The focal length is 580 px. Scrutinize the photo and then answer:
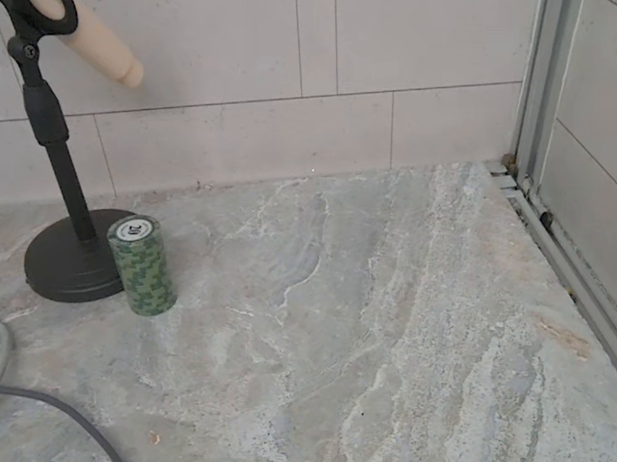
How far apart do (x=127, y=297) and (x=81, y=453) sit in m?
0.131

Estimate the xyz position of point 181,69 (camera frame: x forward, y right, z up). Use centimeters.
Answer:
(60.3, -12.2, 14.3)

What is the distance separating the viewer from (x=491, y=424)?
1.234 feet

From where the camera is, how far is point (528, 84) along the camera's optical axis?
2.012 feet

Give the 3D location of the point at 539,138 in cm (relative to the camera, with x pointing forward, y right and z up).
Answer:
(62.1, 24.9, 8.9)

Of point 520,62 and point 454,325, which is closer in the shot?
point 454,325

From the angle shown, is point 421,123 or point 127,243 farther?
point 421,123

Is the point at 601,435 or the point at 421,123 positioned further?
the point at 421,123

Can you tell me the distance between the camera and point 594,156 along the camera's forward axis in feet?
1.729

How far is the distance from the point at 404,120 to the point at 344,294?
0.246 metres

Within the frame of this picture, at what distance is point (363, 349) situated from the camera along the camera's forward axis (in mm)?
436

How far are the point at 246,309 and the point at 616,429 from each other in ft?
0.937

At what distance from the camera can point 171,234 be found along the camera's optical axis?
55.9cm

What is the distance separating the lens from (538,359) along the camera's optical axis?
0.415 m

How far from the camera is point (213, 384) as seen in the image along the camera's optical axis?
418 mm

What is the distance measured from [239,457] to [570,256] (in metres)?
0.360

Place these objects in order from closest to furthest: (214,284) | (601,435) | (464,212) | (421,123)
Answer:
1. (601,435)
2. (214,284)
3. (464,212)
4. (421,123)

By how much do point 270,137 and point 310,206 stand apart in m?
0.105

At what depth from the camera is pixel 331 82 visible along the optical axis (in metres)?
0.626

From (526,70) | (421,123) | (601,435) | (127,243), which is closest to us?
(601,435)

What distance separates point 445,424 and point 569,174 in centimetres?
31.1

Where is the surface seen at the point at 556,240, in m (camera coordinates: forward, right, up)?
(0.571, 0.251, -0.011)

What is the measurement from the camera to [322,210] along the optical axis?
580 mm
